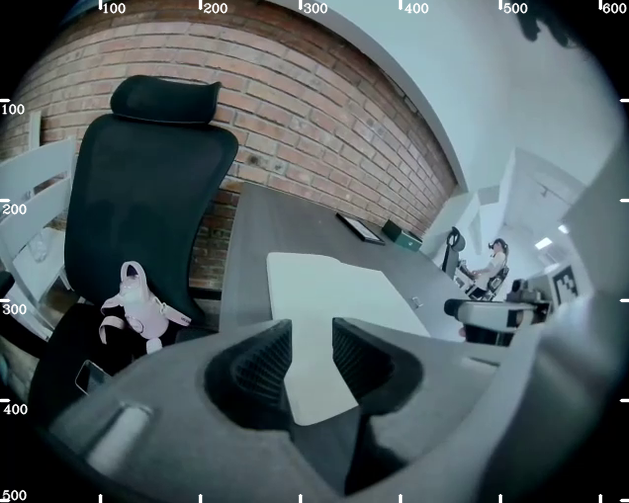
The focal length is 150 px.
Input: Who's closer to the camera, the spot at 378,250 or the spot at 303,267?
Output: the spot at 303,267
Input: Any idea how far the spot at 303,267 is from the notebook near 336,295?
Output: 7.0 cm
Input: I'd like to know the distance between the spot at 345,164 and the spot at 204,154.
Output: 54.7 cm
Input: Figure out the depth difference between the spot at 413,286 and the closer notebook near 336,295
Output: 17.3 cm
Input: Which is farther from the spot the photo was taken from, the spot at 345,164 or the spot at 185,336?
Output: the spot at 345,164
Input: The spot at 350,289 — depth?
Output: 25.1 cm
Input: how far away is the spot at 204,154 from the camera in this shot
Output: 28.0 cm
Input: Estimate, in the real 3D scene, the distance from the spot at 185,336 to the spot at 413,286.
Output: 53.5 cm
